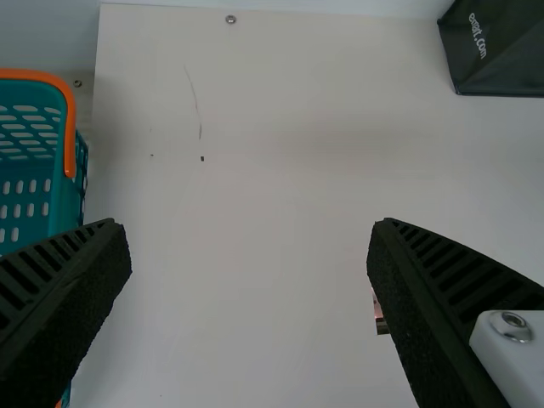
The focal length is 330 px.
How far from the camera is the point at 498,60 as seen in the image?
39.9 centimetres

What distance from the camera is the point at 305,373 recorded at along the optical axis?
34.2cm

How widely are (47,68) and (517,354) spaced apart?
656 mm

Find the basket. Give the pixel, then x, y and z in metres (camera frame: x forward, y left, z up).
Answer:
(33, 200), at (0.492, 0.357, -0.002)

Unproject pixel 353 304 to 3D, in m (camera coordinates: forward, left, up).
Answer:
(0.368, -0.090, -0.118)

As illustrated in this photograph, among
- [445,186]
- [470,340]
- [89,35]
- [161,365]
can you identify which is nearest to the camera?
[470,340]

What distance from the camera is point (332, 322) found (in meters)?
0.360

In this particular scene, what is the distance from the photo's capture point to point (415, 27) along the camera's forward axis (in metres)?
0.493

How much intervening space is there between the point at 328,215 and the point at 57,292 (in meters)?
0.337

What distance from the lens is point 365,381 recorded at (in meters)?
0.347

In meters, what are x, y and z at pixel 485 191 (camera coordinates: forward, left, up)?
(0.429, -0.279, 0.009)

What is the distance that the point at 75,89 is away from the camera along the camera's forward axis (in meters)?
0.479

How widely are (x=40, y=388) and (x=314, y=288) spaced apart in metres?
0.319

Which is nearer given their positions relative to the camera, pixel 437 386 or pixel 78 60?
pixel 437 386

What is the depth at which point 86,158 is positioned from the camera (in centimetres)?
37.5

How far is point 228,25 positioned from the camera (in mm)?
452

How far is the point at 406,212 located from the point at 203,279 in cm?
25.4

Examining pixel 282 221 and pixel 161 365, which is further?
pixel 282 221
